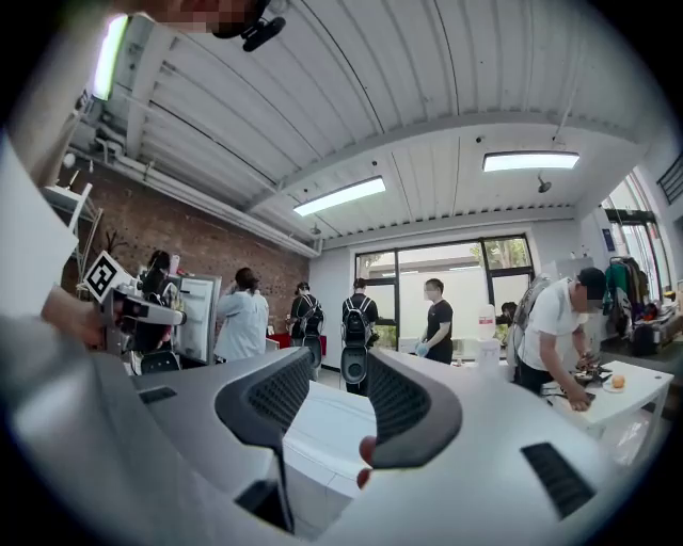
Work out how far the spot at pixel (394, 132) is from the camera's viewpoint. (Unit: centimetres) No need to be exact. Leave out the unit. 120
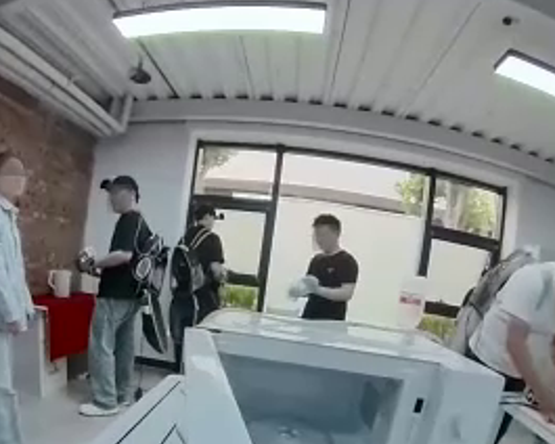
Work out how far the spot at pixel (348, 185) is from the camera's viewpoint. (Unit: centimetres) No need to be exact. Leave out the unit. 369
